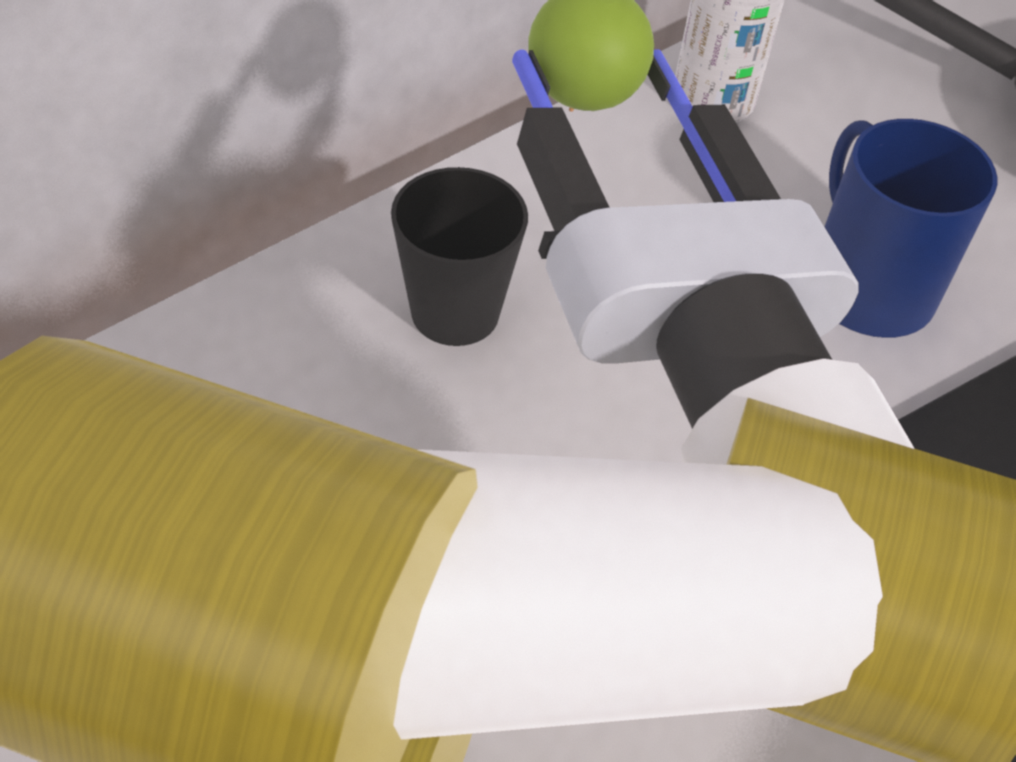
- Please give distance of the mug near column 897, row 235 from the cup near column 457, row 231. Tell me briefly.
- I get 10.9 in.
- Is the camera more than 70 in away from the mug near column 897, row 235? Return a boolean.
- False
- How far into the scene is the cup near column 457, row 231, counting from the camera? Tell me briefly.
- Around 32.2 in.
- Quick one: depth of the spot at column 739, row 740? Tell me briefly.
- 25.9 in.
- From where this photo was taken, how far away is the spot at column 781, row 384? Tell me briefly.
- Approximately 17.6 in.
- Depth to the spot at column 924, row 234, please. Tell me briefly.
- Approximately 30.2 in.
